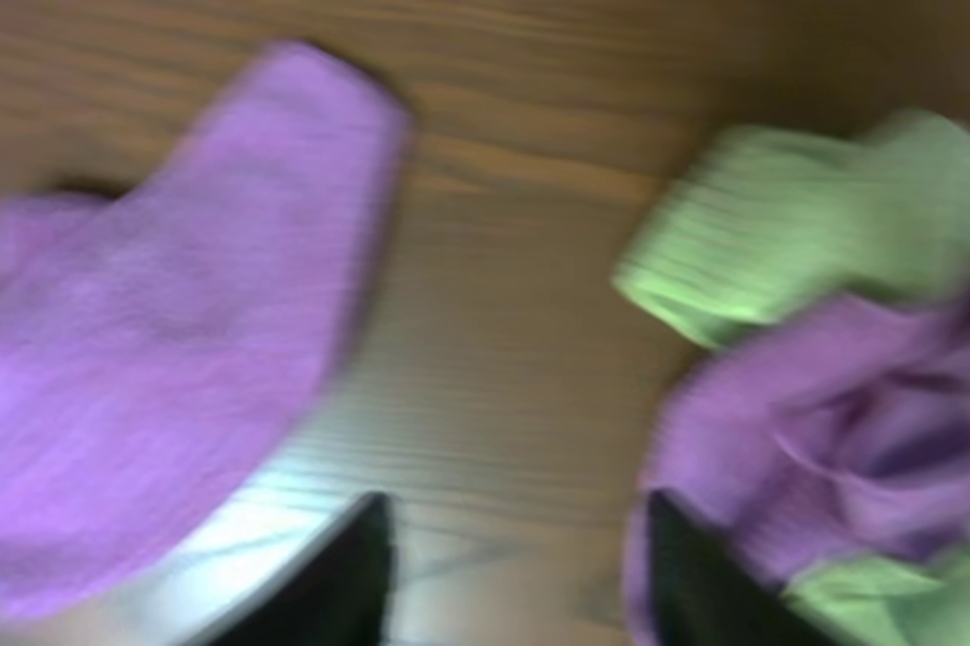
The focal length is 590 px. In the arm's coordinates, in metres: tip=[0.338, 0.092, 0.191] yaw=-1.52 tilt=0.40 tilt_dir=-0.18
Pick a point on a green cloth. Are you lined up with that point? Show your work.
Green cloth: pixel (967, 602)
Going straight down, the gripper lands at: (475, 372)
Offset right in the image ≈ 0.237 m
Offset up in the image ≈ -0.108 m
Image right, in the arm's axes = (cos(yaw), sin(yaw)) = (cos(-1.52), sin(-1.52)) = (0.051, -0.999)
Image up, in the arm's axes = (-sin(yaw), cos(yaw)) = (0.999, 0.051)
Move = offset right × image right + offset up × image up = 0.237 × (0.051, -0.999) + (-0.108) × (0.999, 0.051) = (-0.096, -0.242) m
Goal = tip + move = (0.338, 0.092) + (-0.096, -0.242) = (0.242, -0.150) m
Length of the move = √((-0.096)² + (-0.242)²) = 0.260 m
Lined up (within 0.02 m)? 0.260 ≥ 0.02, so no
